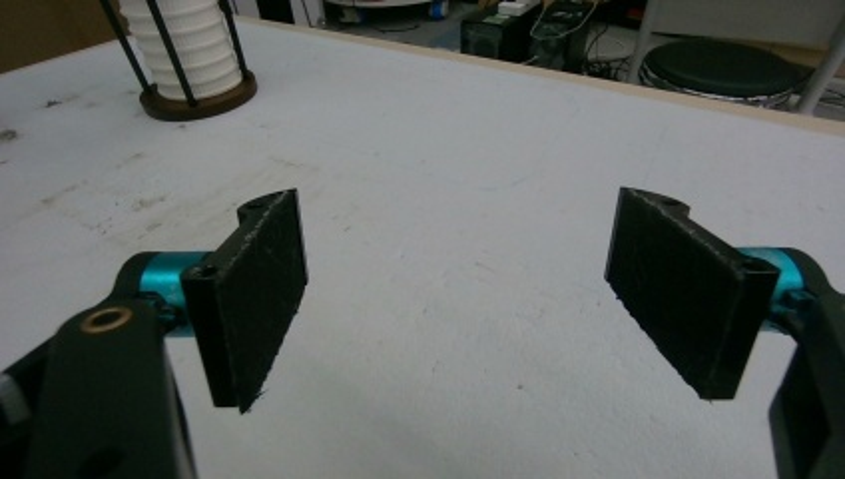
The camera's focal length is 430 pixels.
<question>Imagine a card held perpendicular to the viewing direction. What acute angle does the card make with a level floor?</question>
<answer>48 degrees</answer>
